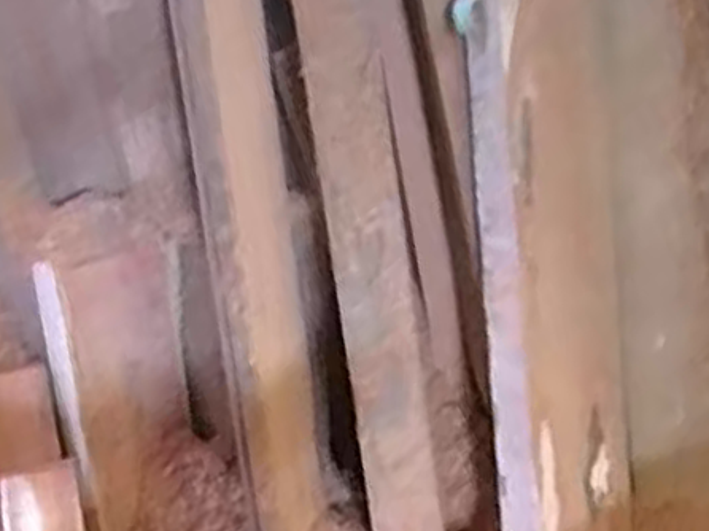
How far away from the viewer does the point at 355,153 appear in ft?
3.366

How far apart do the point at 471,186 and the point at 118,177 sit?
1.158ft

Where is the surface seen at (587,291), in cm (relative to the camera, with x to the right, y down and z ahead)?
(22.9, 2.6, 108.6)

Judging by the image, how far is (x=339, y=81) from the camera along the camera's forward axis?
100.4cm

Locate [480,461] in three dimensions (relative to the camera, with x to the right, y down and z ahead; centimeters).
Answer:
(13.6, 21.2, 119.0)

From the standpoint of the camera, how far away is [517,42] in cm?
102.1

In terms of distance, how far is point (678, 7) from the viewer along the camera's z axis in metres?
1.139

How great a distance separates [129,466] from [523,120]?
20.21 inches

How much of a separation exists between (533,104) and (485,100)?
4.5 cm

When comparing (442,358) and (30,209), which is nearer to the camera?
(30,209)

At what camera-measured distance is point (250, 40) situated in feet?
3.342

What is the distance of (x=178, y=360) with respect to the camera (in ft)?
3.633

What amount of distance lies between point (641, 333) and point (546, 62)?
0.329 metres

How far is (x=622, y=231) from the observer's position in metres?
1.151

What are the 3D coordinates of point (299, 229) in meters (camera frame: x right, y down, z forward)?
(-0.057, -0.037, 1.141)

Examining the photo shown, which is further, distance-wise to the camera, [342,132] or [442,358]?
[442,358]

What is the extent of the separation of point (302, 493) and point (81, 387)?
0.806ft

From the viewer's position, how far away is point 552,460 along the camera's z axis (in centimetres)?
108.2

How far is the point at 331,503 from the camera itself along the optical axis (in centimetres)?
119.0

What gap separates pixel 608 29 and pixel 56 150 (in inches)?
22.22
